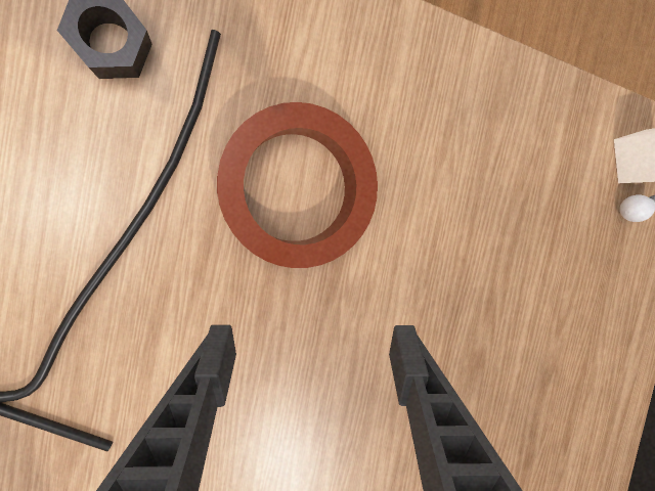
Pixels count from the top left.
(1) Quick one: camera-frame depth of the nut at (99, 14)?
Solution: The nut at (99, 14) is at a depth of 0.210 meters.
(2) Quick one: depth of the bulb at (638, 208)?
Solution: The bulb at (638, 208) is at a depth of 0.340 meters.
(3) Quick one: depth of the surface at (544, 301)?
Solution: The surface at (544, 301) is at a depth of 0.347 meters.
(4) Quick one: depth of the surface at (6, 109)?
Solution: The surface at (6, 109) is at a depth of 0.211 meters.
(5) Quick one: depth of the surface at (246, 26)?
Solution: The surface at (246, 26) is at a depth of 0.243 meters.
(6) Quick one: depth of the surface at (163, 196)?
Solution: The surface at (163, 196) is at a depth of 0.240 meters.
